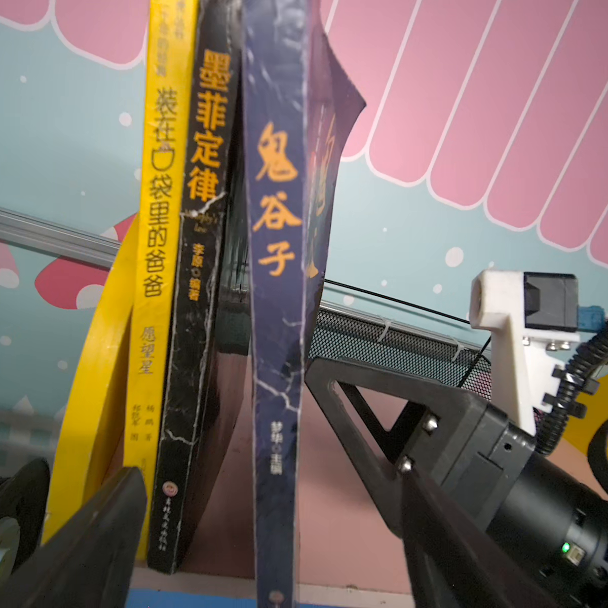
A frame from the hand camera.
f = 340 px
Operator: In the camera frame, which vertical direction should the end effector take to move away from the yellow book located at x=153, y=236: up or down?
Robot: down
Operator: Horizontally in the image, which side of the gripper is the black book located at x=203, y=264 on?
Robot: left
Operator: Please indicate whether the yellow book located at x=153, y=236 is to the left or right of the robot's gripper in the image.
Robot: left
Operator: Would the fingertips end up short of the yellow book located at x=153, y=236 if the gripper moved forward exactly 3 cm? Answer yes or no.
Robot: yes
